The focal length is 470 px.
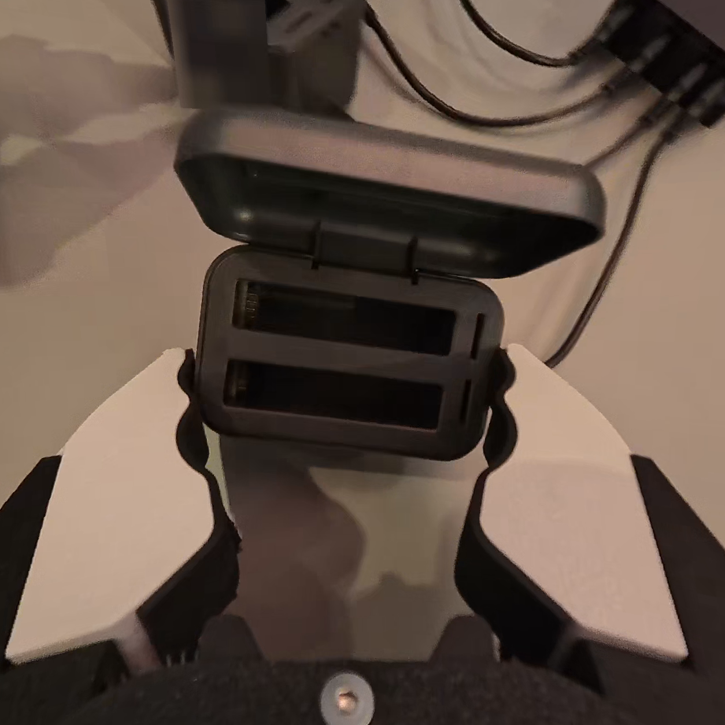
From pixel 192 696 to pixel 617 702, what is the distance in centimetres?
4.7

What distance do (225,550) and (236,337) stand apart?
0.187ft

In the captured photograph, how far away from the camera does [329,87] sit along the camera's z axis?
182 mm

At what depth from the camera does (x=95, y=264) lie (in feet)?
0.58

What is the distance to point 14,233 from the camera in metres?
0.18

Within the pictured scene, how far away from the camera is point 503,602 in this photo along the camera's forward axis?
0.07 m

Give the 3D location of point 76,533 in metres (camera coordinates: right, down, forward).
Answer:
(-0.044, 0.027, 0.070)

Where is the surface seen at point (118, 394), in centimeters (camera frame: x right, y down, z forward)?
(-5.4, 0.7, 10.1)

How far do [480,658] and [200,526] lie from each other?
0.144 ft

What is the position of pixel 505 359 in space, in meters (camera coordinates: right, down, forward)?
(0.035, 0.000, 0.117)

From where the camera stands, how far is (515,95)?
0.22 meters

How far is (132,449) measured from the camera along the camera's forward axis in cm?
8.6

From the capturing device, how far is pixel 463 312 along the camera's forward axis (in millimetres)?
122

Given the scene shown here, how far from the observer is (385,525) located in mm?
158

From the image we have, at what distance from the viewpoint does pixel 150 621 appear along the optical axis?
0.06m

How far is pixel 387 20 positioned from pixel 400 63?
0.116 ft
